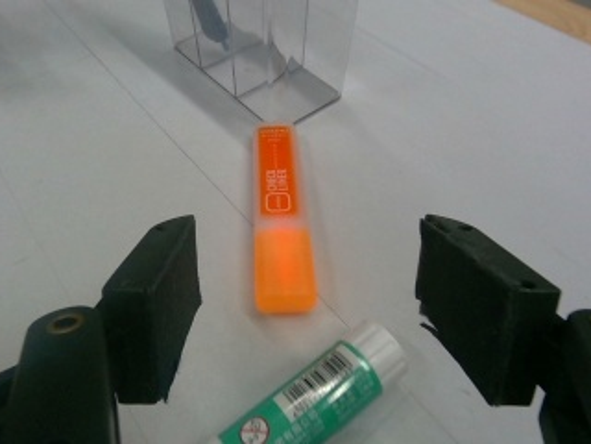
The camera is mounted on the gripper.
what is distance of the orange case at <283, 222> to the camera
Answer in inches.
7.4 inches

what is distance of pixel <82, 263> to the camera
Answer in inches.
7.5 inches

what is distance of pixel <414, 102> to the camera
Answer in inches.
10.6 inches

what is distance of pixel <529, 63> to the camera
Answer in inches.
11.7 inches

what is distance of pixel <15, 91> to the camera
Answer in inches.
10.3 inches

